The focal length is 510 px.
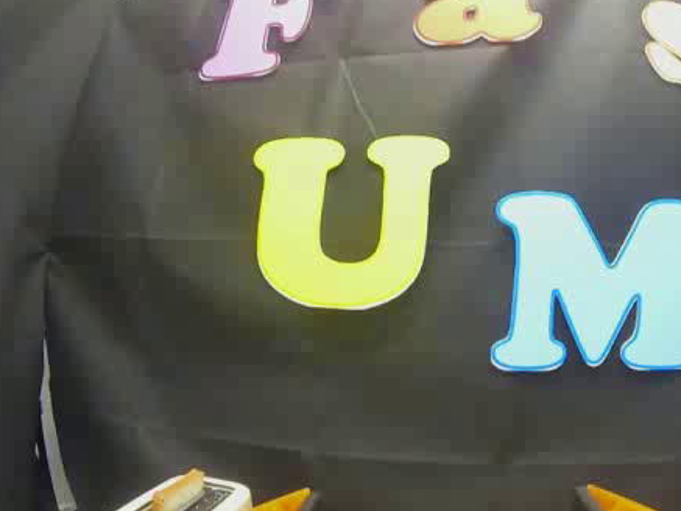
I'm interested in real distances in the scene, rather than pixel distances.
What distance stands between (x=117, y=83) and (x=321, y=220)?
23.53 inches

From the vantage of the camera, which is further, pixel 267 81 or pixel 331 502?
pixel 267 81

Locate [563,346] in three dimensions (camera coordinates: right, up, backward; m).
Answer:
(0.307, -0.145, -0.651)

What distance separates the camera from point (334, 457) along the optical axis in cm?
72.0

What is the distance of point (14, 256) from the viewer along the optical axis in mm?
828

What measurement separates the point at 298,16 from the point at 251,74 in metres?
0.156

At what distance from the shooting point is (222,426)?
77.8 centimetres

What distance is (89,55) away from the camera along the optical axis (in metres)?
0.946

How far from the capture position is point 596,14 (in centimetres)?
71.2

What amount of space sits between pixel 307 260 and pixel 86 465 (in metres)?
0.660

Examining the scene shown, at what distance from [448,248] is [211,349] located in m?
0.415

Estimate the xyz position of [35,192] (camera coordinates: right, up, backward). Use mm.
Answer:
(-609, 151, -868)

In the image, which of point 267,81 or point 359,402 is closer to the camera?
point 359,402

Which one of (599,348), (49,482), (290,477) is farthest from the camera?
(49,482)

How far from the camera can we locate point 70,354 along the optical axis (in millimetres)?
879

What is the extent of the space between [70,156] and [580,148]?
957 mm

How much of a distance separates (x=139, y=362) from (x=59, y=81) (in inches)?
26.19

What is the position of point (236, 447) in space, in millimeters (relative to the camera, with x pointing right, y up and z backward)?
(-183, -348, -767)

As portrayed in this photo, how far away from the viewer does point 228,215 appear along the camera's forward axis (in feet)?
2.694

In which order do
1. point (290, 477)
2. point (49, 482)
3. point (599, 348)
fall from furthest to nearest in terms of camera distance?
point (49, 482), point (290, 477), point (599, 348)

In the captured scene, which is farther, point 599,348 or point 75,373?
point 75,373

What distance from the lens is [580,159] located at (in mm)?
684

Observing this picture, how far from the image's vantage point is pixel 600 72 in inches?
27.36
